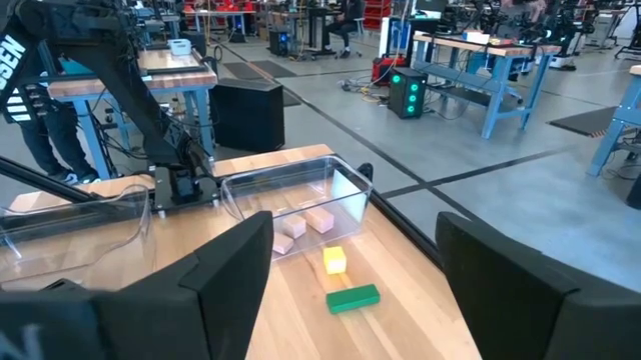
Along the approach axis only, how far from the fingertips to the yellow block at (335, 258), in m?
0.34 meters or so.
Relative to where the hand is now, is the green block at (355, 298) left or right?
I'm going with right.
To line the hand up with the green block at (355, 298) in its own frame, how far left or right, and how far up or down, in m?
Move 0.04 meters to the right and 0.27 meters down.
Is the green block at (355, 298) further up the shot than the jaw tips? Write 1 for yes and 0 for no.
0.
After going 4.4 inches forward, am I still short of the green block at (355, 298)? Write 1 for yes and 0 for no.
1
